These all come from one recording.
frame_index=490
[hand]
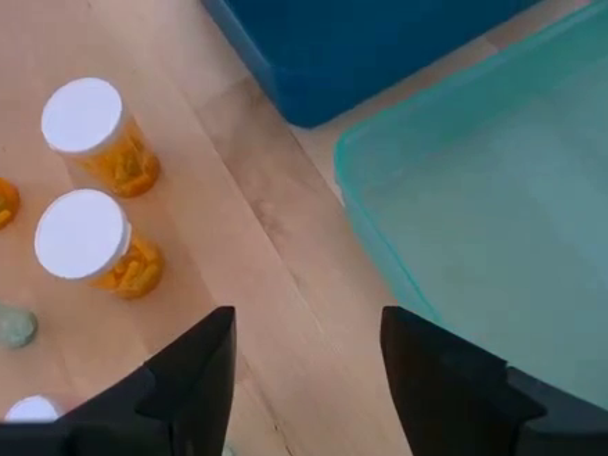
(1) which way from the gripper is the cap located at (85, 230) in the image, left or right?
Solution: left
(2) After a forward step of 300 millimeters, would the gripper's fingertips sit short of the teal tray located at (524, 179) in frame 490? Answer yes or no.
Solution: no
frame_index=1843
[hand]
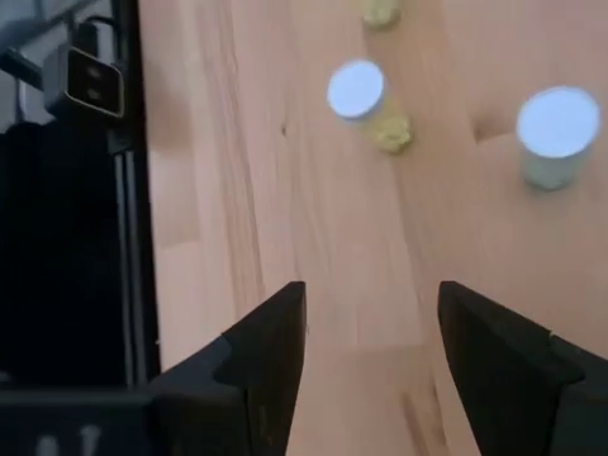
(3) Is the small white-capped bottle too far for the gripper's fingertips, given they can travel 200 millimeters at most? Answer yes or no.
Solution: no
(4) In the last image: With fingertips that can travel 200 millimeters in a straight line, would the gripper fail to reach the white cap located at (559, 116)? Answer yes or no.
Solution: no
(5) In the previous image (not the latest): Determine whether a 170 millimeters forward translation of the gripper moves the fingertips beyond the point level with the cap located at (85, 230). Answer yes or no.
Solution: yes
